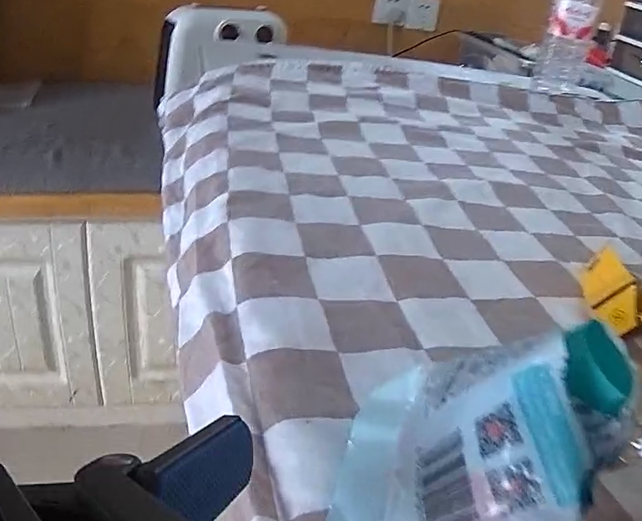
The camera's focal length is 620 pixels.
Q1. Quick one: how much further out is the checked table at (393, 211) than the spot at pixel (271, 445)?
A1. Roughly 18.4 cm.

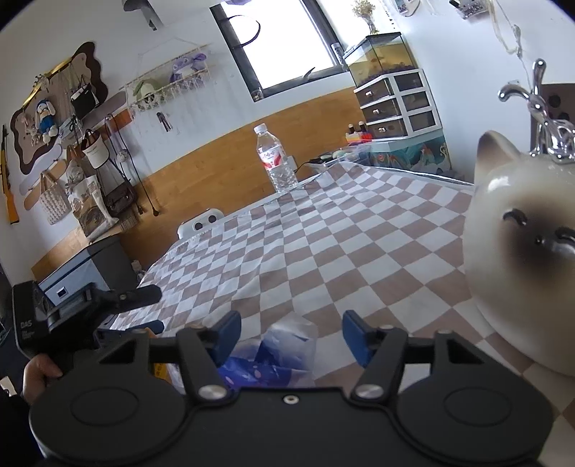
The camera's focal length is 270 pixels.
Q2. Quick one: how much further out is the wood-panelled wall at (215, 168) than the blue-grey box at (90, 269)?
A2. Roughly 30.9 cm.

